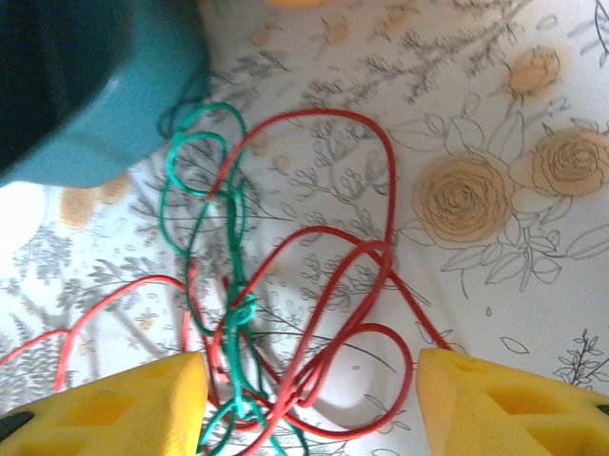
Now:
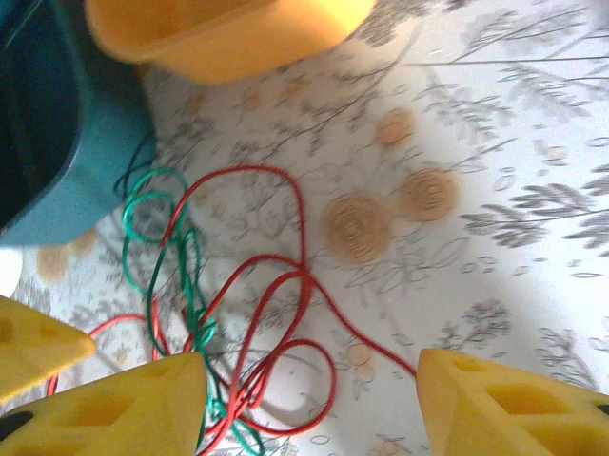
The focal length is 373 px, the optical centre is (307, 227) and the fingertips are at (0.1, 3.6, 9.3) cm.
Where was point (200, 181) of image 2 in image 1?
[261, 125]
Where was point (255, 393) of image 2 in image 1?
[308, 388]
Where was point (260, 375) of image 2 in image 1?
[315, 367]
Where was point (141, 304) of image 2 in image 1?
[174, 265]
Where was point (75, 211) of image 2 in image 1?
[104, 151]
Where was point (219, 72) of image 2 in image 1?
out of view
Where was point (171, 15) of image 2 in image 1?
out of view
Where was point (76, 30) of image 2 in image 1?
out of view
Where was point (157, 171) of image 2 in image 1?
[209, 109]
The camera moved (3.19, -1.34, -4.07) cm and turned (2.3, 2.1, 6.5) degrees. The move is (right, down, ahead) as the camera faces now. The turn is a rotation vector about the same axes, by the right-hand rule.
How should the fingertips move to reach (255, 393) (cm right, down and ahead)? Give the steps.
Same point in image 1: (308, 388)
Lens distortion: small
Corrected for the turn = (308, 388) rotated by (-2.3, -2.1, -6.5) degrees = (314, 406)
Parallax in x = 314 − 255 = 59 px
Pixels from centre = 314 − 307 = 7 px
Depth = (focal length × move right − pixels from centre × move ahead) / parallax = (373 × 3.19 − 7 × (-4.07)) / 59 = (1189.87 − (-28.49)) / 59 = 1218.36 / 59 = 20.7 cm
Right of the camera = (x − centre x) × depth / focal length = (255 − 307) × 20.7 / 373 = -2.9 cm
Down from the camera = (y − centre y) × depth / focal length = (393 − 227) × 20.7 / 373 = 9.2 cm
Offset = (right, down, depth) − fingertips = (-2.9, 9.2, 20.7) − (0.1, 3.6, 9.3) = (-3.0, 5.6, 11.4) cm
If I closed now, would that point be between the fingertips? no
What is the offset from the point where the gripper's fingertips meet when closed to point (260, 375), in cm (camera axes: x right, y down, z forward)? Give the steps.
Same point in image 1: (315, 367)
Lens distortion: small
Corrected for the turn = (315, 367) rotated by (-2.3, -2.1, -6.5) degrees = (318, 383)
Parallax in x = 318 − 260 = 58 px
Pixels from centre = 318 − 307 = 11 px
Depth = (focal length × move right − pixels from centre × move ahead) / parallax = (373 × 3.19 − 11 × (-4.07)) / 58 = (1189.87 − (-44.77)) / 58 = 1234.64 / 58 = 21.3 cm
Right of the camera = (x − centre x) × depth / focal length = (260 − 307) × 21.3 / 373 = -2.7 cm
Down from the camera = (y − centre y) × depth / focal length = (375 − 227) × 21.3 / 373 = 8.5 cm
Offset = (right, down, depth) − fingertips = (-2.7, 8.5, 21.3) − (0.1, 3.6, 9.3) = (-2.8, 4.9, 12.0) cm
If I closed now, would that point be between the fingertips? no
